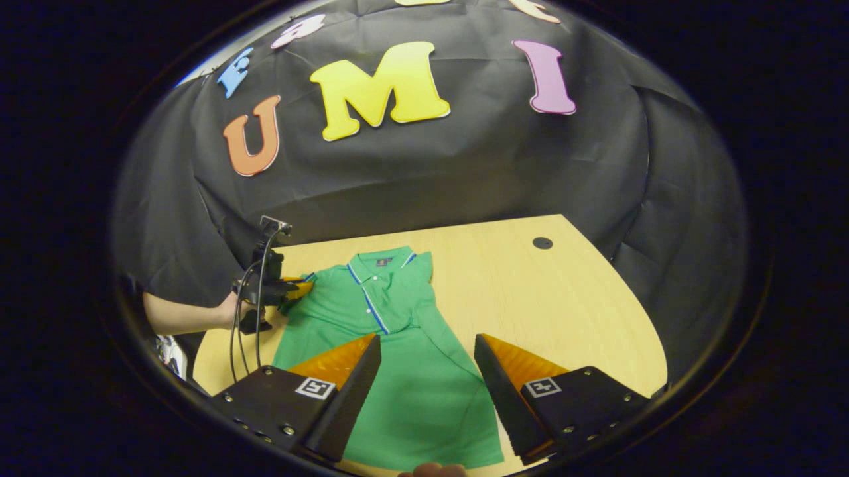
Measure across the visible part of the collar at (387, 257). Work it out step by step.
Physical size ≈ 16.8 cm
Endpoints: (350, 272), (411, 249)
Size in the image = √((411 - 350)² + (272 - 249)²) = 65 px
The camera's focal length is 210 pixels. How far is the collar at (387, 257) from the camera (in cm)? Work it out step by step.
Depth = focal length · physical size / size in the image = 210 · 16.8 / 65 = 54.3 cm
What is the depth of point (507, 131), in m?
0.434
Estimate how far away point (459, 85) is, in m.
0.373
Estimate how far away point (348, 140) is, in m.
0.471
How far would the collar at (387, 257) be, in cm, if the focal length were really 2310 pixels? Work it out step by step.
Depth = focal length · physical size / size in the image = 2310 · 16.8 / 65 = 597.0 cm
